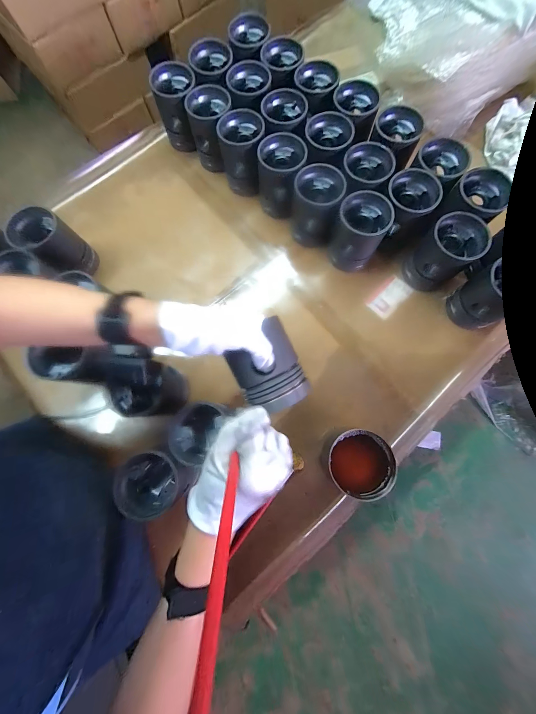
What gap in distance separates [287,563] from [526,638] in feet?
5.592

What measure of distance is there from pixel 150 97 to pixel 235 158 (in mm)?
1516

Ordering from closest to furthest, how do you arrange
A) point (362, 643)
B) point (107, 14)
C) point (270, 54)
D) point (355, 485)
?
point (355, 485), point (270, 54), point (107, 14), point (362, 643)

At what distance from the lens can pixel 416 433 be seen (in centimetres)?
45.1

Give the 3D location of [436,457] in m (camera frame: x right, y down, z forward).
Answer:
(0.857, 0.511, 1.249)

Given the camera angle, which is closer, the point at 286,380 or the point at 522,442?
the point at 286,380

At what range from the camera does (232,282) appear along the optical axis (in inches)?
20.29

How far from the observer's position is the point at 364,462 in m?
0.417

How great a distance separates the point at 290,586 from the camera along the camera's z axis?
1.243 m

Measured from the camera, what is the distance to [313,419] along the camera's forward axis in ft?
1.554

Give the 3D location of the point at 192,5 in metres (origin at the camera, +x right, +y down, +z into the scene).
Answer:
(-0.382, -1.774, 1.240)

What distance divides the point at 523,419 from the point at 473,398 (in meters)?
0.252

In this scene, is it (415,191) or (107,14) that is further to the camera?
(107,14)

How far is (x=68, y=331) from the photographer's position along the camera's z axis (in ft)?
0.869

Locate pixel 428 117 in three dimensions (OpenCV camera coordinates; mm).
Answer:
(371, -554, 570)

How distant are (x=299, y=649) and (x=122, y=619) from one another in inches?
56.61

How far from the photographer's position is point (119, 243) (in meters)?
0.546

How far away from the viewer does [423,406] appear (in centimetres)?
45.0

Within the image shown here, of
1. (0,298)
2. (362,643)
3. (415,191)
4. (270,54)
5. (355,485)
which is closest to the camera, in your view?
(0,298)

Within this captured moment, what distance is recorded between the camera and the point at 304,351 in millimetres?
486

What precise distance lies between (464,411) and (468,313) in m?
1.120

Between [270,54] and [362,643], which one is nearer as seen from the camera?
[270,54]

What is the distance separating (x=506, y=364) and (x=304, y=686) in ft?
5.779
